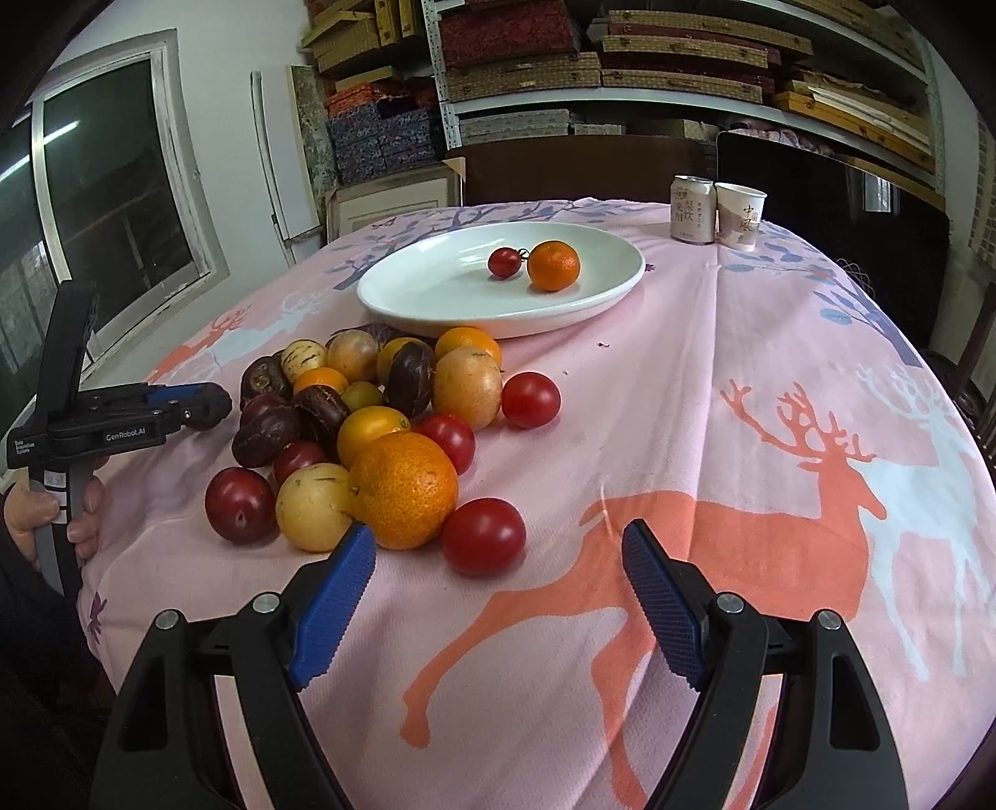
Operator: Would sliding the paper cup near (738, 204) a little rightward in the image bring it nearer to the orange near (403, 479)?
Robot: No
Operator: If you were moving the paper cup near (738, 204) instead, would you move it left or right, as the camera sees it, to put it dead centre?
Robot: Left
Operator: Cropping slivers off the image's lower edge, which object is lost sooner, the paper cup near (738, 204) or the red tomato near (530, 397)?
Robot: The red tomato
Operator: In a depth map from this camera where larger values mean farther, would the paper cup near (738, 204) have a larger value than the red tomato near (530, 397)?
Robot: Yes
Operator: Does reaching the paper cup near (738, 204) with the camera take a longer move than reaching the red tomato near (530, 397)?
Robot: Yes
